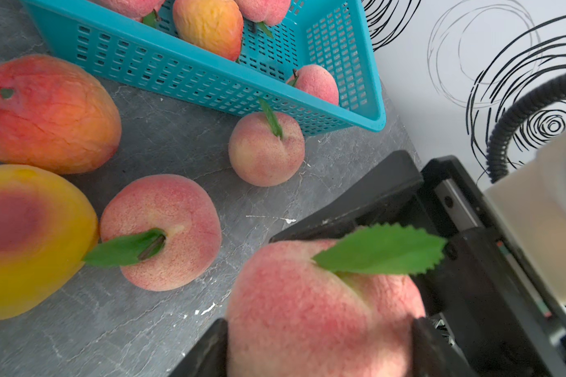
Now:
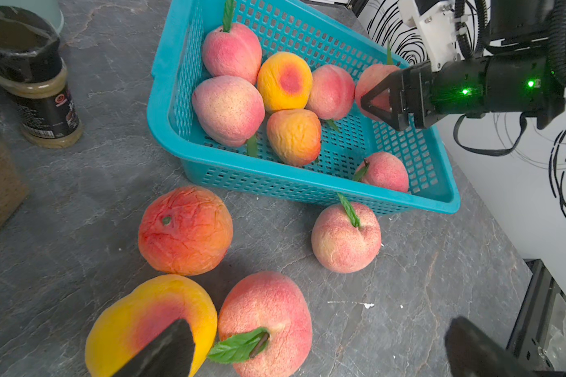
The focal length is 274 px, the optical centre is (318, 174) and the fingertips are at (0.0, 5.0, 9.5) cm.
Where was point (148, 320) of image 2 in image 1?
out of view
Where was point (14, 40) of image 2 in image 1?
out of view
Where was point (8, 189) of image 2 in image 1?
out of view
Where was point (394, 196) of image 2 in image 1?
[319, 104]
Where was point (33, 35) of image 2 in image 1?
out of view
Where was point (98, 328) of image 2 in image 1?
out of view
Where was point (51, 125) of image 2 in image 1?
out of view
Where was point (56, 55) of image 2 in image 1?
out of view
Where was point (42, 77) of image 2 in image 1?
out of view
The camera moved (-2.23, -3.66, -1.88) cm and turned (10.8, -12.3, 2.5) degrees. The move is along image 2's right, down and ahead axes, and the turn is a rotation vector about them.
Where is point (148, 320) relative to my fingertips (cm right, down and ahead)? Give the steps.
Same point in image 1: out of view, so can't triangulate
Estimated depth: about 17.2 cm
Right of the camera: about -10.7 cm
Down from the camera: about 8.6 cm
From the fingertips = (right, down, depth) - fingertips = (-10.7, 8.6, 17.2) - (0.0, 5.0, 9.5) = (-10.7, 3.6, 7.7) cm
Would closing now pinch that exact spot? no
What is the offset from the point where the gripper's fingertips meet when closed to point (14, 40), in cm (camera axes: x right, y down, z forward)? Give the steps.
Same point in image 1: out of view, so can't triangulate
Estimated depth: about 16.9 cm
Right of the camera: about -18.8 cm
Down from the camera: about -7.8 cm
From the fingertips = (right, down, depth) - fingertips = (-18.8, -7.8, 16.9) - (0.0, 5.0, 9.5) = (-18.8, -12.8, 7.4) cm
Would closing now pinch that exact spot? no
